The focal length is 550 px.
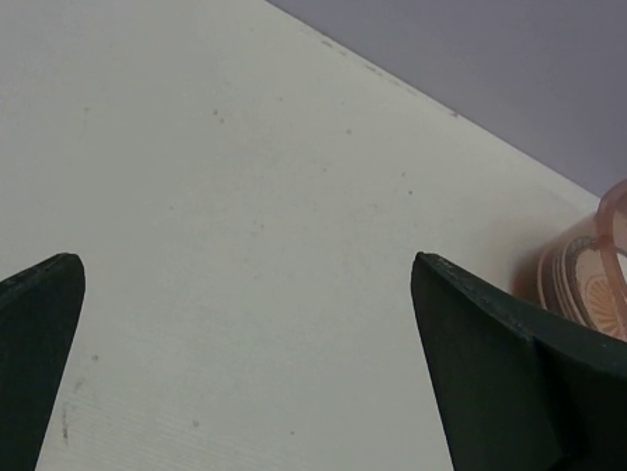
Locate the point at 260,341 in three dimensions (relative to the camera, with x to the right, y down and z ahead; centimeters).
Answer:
(-4.7, 9.2, 48.3)

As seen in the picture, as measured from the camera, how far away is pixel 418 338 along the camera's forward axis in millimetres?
586

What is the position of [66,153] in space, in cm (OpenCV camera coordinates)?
(-21.5, -7.1, 45.7)

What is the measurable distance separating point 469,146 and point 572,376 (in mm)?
778

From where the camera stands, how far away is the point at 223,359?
0.456 meters

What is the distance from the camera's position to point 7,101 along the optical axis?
17.62 inches

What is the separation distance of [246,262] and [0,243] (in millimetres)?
208

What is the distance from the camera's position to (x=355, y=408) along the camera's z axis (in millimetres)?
506

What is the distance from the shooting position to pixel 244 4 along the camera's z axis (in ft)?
2.240

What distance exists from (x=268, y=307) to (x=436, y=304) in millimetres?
380

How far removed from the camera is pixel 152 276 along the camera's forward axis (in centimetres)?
45.1

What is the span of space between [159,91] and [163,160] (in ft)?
0.284

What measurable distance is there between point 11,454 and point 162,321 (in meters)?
0.339

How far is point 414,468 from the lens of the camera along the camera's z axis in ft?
1.678

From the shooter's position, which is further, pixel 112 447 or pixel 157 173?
pixel 157 173

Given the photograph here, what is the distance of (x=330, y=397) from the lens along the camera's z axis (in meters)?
0.496

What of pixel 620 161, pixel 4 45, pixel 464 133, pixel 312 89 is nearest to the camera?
pixel 4 45

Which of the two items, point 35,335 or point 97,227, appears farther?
point 97,227

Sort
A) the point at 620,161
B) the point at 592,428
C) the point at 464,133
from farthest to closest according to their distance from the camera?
the point at 620,161
the point at 464,133
the point at 592,428

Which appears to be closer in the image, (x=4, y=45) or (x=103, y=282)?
(x=103, y=282)

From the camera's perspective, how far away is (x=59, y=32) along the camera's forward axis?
1.665ft

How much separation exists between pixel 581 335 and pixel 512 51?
2.478 ft

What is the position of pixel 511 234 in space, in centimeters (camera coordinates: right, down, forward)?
(26.7, -0.2, 76.8)
